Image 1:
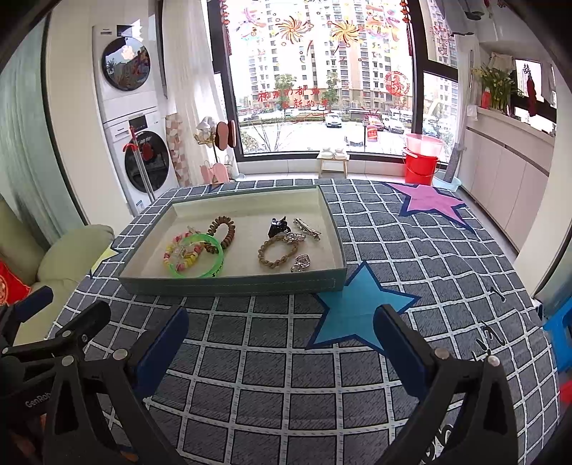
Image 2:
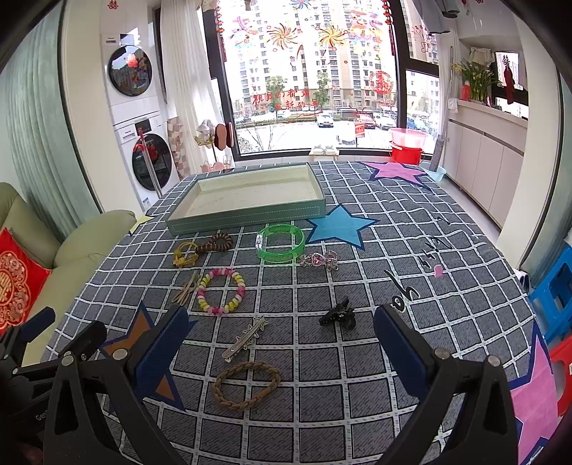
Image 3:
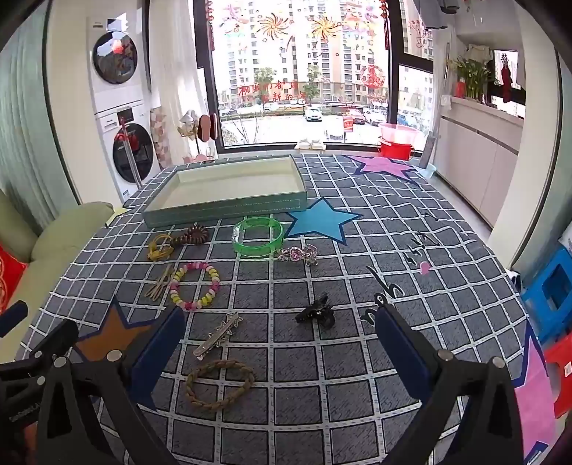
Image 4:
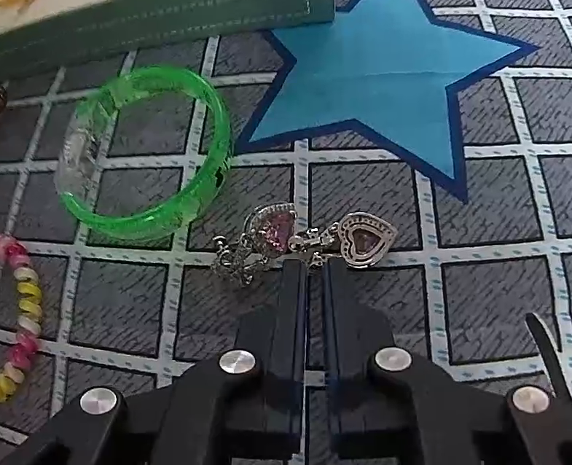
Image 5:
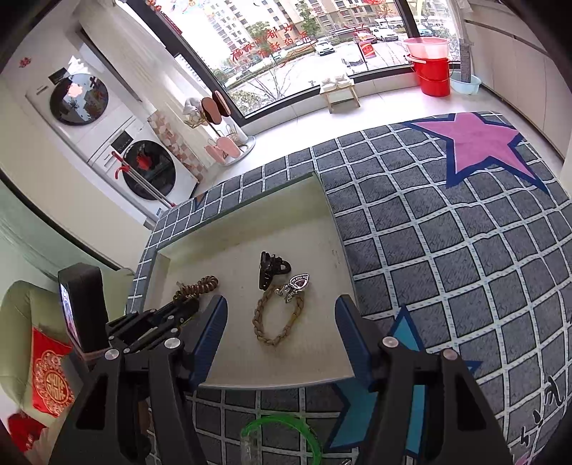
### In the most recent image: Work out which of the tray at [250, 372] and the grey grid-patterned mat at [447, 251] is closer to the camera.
The grey grid-patterned mat.

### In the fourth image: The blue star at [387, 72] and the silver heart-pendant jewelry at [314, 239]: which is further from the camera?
The blue star.

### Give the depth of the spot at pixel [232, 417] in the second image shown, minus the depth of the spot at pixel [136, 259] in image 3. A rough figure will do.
-147 mm.

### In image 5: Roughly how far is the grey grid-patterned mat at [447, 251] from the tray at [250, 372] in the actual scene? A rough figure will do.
211 mm.

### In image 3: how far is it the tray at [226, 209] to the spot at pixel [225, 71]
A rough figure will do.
2075 mm.

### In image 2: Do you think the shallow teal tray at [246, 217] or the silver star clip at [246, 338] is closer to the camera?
The silver star clip.

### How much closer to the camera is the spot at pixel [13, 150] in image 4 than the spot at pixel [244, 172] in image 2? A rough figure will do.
329 mm.

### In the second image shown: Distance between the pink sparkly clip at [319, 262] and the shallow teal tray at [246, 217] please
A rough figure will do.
152 mm.

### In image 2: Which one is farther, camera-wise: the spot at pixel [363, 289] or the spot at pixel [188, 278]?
The spot at pixel [188, 278].

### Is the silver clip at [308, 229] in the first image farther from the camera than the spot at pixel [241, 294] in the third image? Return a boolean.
True

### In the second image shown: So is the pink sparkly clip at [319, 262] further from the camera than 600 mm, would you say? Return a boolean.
False

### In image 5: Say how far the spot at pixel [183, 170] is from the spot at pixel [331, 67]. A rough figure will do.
1516 mm.

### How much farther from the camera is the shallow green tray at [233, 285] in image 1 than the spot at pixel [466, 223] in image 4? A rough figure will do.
86 mm.

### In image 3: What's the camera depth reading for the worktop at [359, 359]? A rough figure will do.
170 mm.

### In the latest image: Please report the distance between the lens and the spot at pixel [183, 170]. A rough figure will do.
1671 mm.

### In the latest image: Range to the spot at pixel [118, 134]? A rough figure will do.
1092 mm.

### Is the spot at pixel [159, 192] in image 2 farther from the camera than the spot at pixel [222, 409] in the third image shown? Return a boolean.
True

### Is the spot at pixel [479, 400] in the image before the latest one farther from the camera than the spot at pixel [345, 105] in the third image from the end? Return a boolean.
False

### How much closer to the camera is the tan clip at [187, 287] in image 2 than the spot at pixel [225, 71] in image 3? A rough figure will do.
1431 mm.

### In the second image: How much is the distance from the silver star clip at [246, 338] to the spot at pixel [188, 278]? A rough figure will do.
134 mm.

